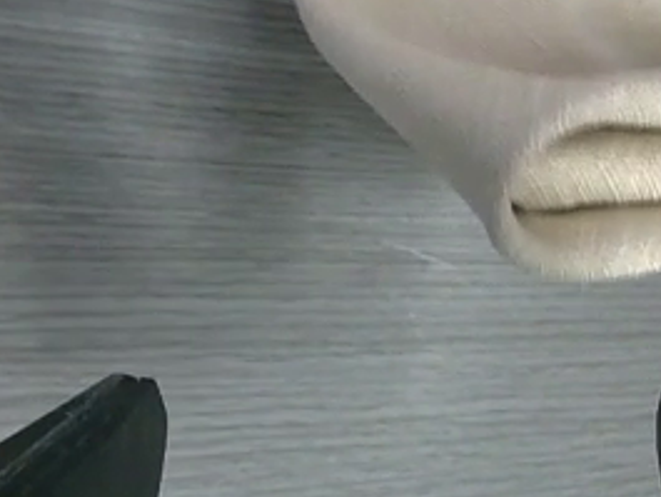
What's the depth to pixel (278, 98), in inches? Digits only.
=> 7.9
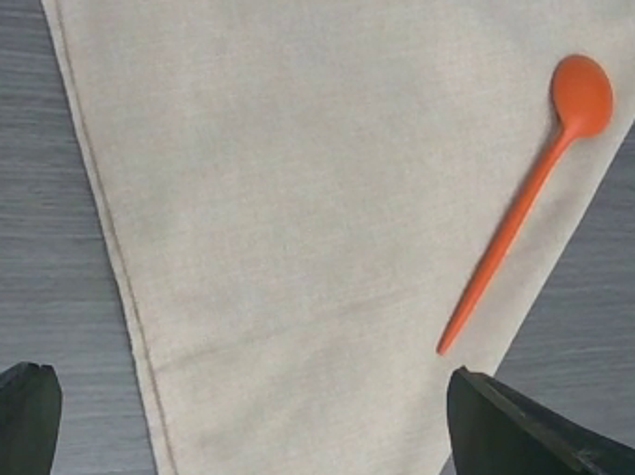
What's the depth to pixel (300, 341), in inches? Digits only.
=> 13.7
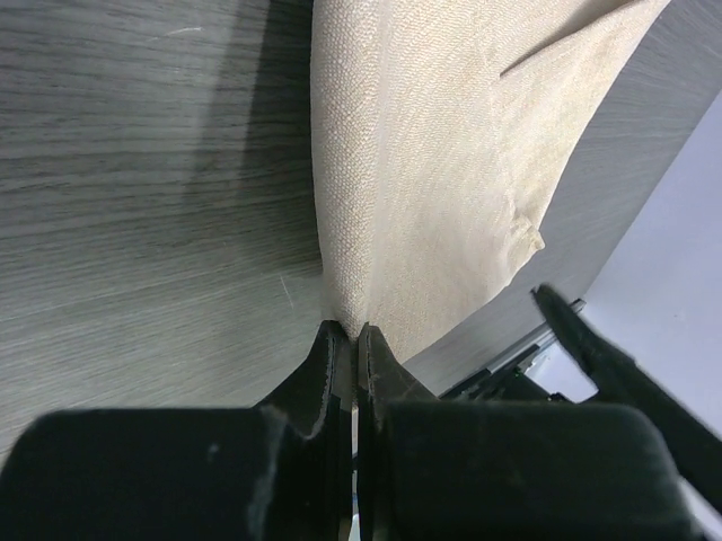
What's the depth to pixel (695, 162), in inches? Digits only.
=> 26.0
